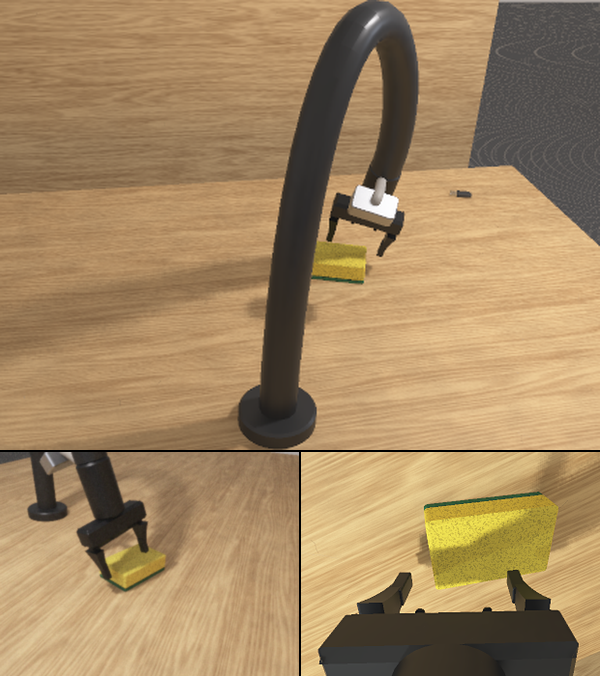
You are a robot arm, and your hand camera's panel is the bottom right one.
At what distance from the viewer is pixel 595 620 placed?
0.31m

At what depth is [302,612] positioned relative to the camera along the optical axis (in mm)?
220

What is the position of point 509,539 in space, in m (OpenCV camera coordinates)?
(0.044, -0.019, 0.162)

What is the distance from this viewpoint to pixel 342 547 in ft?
0.60

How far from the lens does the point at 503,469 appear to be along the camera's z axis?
0.525 ft

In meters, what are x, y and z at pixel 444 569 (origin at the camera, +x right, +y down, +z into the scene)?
(-0.004, 0.003, 0.171)

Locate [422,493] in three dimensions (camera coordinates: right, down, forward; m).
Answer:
(-0.020, -0.053, 0.164)

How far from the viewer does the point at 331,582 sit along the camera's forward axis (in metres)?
0.20

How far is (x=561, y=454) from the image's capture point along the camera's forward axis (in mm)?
157

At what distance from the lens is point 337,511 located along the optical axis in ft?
0.54

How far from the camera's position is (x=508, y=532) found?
0.16 meters

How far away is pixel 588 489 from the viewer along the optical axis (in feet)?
0.58
